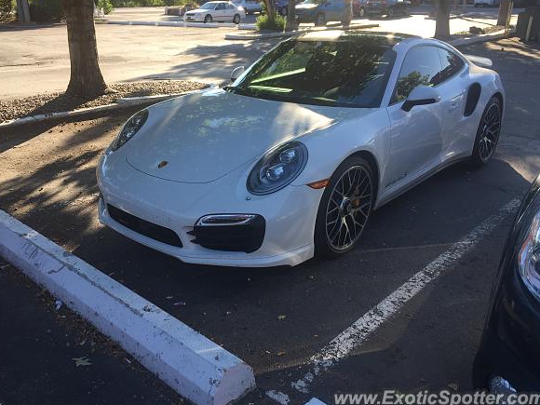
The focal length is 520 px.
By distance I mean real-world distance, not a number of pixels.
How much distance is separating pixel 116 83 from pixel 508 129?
24.2ft

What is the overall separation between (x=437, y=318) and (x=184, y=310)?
1497mm

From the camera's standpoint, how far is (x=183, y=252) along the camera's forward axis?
3.10 m

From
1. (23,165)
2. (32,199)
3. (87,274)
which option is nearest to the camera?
(87,274)

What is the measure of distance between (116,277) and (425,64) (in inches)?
125

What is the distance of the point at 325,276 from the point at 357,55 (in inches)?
77.4

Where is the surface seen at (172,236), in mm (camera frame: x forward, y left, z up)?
(3132, 594, -210)

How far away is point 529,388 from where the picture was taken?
70.3 inches

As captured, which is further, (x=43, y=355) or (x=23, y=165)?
(x=23, y=165)

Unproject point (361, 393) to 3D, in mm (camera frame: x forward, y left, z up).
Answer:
(2470, -437, -910)

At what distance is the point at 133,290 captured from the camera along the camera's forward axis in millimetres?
3242

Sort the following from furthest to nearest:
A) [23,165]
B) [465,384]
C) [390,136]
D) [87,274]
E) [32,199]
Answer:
1. [23,165]
2. [32,199]
3. [390,136]
4. [87,274]
5. [465,384]

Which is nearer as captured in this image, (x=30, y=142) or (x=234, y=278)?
(x=234, y=278)

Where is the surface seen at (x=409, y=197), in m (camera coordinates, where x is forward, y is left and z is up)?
(4.83, -1.30, 0.04)

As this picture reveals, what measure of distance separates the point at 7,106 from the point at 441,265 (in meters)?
6.80

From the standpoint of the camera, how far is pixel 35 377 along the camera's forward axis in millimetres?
2546

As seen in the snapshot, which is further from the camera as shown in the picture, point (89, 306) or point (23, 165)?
point (23, 165)

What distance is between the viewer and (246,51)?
17418 millimetres

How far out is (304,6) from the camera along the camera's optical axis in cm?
3000

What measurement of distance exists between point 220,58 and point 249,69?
11.1 metres

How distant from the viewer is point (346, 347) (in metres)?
2.79

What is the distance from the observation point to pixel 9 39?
19.7 m

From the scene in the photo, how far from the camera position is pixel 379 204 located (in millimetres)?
3983
